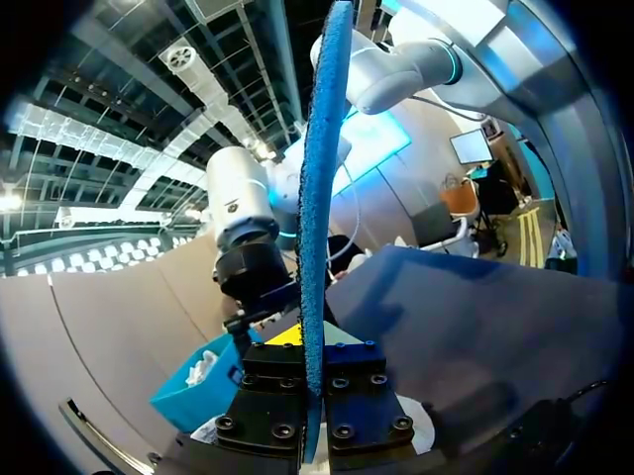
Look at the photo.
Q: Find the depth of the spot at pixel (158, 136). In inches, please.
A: 161.0 inches
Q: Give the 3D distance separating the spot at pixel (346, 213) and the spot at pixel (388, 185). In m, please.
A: 0.535 metres
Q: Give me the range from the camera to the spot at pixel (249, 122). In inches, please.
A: 215.0 inches
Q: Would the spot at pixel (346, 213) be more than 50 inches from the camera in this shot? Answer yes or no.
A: yes
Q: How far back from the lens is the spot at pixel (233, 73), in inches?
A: 148.1 inches
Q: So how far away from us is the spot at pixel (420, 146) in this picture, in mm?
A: 1945 millimetres
